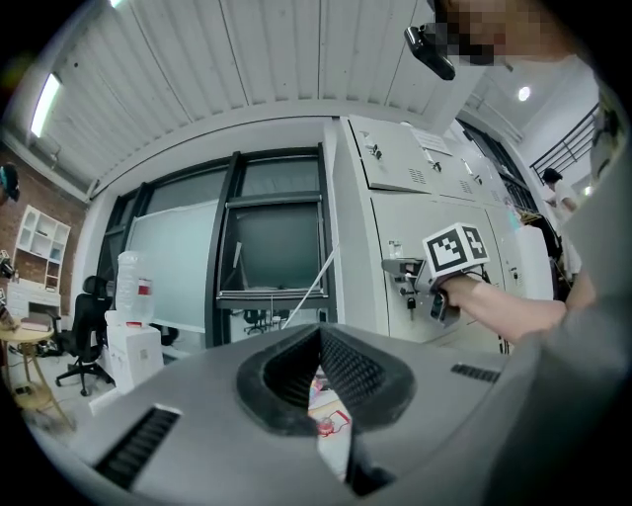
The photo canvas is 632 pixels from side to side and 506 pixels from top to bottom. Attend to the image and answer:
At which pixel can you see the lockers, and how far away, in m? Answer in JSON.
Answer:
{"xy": [395, 227], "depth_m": 0.389}

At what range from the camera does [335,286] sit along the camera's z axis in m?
1.007

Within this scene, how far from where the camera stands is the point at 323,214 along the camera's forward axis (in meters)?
1.178

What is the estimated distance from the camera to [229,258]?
1.174m

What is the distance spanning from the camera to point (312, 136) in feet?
4.288

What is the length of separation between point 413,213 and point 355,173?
22.1 centimetres

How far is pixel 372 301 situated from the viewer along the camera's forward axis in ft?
1.167

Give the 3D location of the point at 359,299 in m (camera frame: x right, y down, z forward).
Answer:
(0.137, 0.155, 0.460)

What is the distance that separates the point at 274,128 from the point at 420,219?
153.9 centimetres

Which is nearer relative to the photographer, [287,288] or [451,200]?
[451,200]

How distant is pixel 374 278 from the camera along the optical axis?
355mm

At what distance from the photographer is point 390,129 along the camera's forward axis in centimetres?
50.9

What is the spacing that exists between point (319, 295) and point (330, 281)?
0.123m

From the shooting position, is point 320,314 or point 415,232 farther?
point 320,314

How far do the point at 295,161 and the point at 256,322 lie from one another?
166.0 centimetres

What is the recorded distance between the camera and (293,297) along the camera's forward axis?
100.3 cm

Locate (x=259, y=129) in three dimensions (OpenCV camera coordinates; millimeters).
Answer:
(-571, -1201, 1168)
